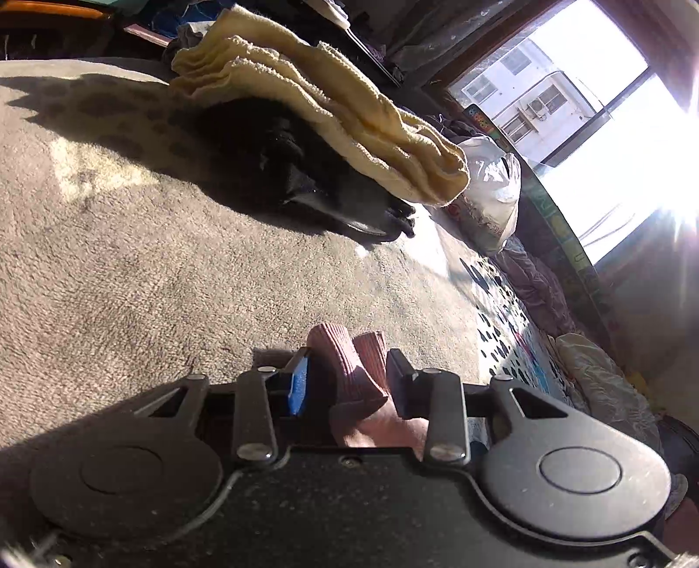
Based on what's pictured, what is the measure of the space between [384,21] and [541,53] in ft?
3.03

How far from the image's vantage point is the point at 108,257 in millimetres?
107

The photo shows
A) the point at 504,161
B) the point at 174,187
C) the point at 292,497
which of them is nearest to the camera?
the point at 292,497

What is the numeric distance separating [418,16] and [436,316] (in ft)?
5.68

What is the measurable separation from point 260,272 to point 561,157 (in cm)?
185.1

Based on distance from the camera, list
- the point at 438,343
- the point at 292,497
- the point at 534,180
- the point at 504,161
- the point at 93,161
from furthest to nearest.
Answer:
the point at 534,180
the point at 504,161
the point at 438,343
the point at 93,161
the point at 292,497

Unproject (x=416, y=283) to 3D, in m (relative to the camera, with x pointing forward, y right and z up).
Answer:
(0.357, 0.073, -0.003)

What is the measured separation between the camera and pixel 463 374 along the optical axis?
30.2 cm

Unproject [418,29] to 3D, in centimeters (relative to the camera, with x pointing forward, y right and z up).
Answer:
(129.0, 34.8, 130.6)

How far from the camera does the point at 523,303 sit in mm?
1174

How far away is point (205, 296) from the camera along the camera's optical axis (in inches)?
5.45

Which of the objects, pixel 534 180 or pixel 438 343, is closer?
pixel 438 343

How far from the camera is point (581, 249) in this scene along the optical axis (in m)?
1.41

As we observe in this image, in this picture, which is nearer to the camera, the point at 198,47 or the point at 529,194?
the point at 198,47

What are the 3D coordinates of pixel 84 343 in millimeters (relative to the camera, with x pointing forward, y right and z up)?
(82, -91, -21)

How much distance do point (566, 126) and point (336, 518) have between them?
2.00 m

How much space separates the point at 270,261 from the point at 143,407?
131 millimetres

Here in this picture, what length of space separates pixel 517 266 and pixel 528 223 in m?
0.47

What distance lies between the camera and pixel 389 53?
1.39 meters

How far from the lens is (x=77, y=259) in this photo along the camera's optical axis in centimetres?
9.3

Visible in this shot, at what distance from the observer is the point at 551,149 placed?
1.44 metres

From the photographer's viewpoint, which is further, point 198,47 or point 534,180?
point 534,180

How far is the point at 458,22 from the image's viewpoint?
119.7 centimetres
